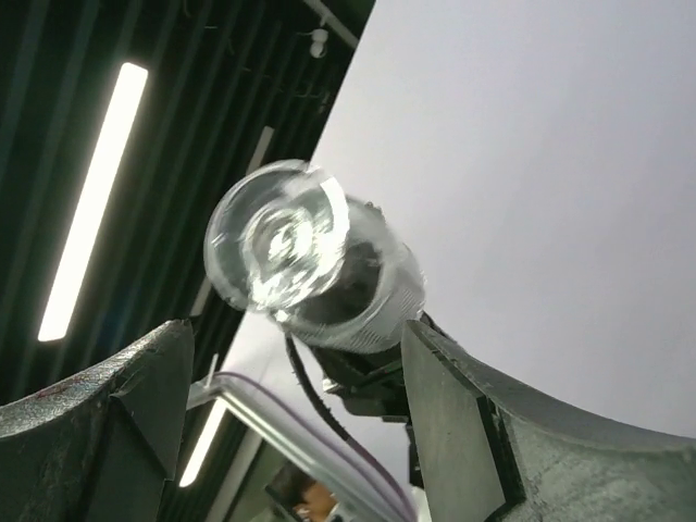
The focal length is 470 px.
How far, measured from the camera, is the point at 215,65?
191.5 centimetres

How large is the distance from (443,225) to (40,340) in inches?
71.22

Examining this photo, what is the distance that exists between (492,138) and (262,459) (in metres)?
4.082

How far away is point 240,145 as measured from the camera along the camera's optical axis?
227.7 centimetres

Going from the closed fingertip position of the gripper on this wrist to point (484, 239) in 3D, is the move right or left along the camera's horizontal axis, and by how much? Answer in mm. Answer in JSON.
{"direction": "right", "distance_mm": 219}

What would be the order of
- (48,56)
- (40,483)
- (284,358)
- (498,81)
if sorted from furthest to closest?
1. (48,56)
2. (284,358)
3. (498,81)
4. (40,483)

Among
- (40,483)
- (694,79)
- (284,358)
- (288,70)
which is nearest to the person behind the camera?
(40,483)

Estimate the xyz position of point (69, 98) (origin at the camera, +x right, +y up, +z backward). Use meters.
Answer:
(-0.907, 0.530, -1.447)

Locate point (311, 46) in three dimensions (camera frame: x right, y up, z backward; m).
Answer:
(-0.182, 1.044, -2.278)

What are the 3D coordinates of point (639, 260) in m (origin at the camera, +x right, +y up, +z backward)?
(0.379, 0.001, -0.645)

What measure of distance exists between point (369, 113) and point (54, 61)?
118.4cm

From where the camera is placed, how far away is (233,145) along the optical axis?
7.259ft

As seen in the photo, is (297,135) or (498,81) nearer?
(498,81)

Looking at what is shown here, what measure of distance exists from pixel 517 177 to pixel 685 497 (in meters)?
0.702

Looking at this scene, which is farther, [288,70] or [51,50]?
[288,70]

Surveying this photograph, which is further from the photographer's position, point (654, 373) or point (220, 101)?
point (220, 101)

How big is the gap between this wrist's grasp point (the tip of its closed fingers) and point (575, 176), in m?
0.632

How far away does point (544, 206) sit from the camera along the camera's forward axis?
2.256 feet

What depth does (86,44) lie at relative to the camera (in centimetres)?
143.4

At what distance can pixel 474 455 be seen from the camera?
8.9 centimetres

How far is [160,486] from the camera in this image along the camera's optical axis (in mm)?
112

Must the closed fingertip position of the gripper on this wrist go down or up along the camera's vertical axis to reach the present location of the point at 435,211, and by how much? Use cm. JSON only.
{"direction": "up", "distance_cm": 9.9}

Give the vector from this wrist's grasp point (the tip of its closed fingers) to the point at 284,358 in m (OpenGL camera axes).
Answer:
(-0.104, -0.162, -0.730)

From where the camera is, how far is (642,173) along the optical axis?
25.21 inches

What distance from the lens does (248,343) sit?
91.3cm

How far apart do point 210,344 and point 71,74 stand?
1.838 meters

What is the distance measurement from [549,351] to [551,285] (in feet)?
0.311
